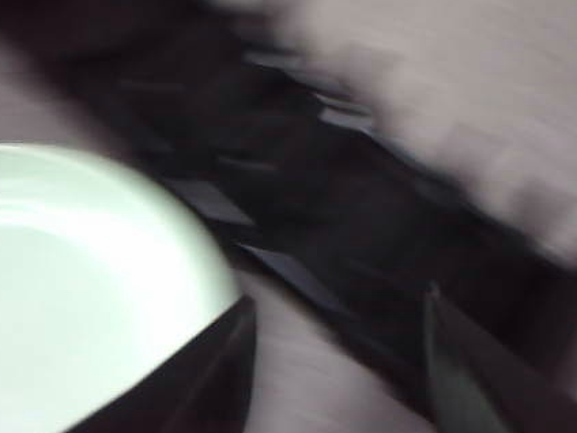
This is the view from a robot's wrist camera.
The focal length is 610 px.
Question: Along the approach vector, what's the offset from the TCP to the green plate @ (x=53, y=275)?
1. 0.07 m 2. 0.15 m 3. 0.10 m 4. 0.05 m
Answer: 2.

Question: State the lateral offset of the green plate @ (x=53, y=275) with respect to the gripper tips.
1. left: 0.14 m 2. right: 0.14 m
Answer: 1.

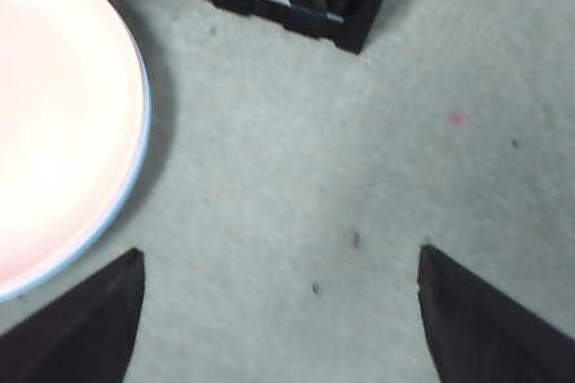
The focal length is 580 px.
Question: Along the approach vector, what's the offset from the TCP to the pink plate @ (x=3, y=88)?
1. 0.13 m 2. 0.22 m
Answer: 2.

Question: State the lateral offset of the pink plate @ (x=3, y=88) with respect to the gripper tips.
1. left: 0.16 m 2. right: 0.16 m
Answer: 1.

